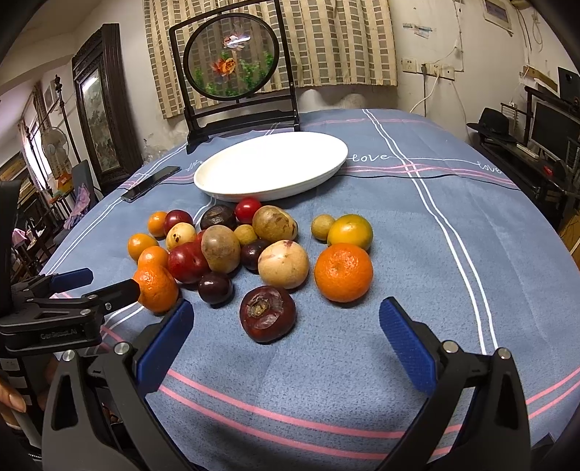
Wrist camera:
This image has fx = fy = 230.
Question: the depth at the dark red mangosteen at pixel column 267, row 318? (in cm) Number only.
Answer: 14.2

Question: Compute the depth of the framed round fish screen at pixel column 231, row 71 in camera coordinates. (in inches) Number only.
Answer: 20.5

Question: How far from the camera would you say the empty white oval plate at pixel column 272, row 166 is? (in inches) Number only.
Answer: 15.0

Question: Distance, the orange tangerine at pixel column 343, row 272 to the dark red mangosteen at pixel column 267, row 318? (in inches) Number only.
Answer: 2.4

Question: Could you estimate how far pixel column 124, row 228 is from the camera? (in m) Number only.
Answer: 0.317

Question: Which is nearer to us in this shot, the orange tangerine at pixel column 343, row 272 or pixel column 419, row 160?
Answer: orange tangerine at pixel column 343, row 272

